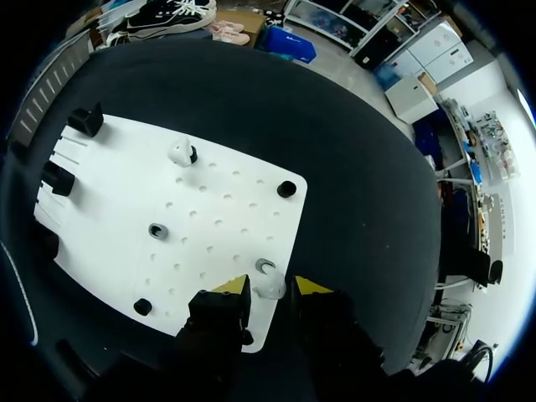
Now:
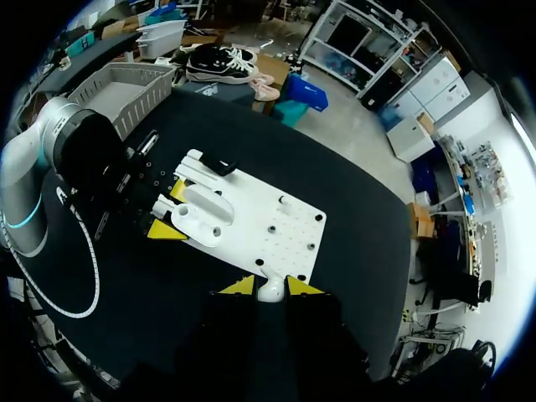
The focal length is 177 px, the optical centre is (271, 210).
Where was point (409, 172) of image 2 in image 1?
[411, 133]
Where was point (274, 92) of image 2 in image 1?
[242, 37]
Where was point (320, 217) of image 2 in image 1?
[290, 187]
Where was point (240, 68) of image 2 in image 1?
[190, 13]
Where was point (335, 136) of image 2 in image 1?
hidden
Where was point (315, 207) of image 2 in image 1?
[280, 164]
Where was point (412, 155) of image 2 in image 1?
[414, 116]
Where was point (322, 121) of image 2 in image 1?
hidden
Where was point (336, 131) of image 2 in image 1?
hidden
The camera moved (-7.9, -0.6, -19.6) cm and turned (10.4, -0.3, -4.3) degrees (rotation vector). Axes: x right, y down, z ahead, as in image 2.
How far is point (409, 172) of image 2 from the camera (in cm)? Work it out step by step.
Match in image 1: (411, 133)
Lens distortion: too large to triangulate
Depth by eye ≈ 209.9 cm
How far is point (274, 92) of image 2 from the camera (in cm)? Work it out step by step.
Match in image 1: (242, 37)
Lens distortion: too large to triangulate
Depth by eye ≈ 73.5 cm
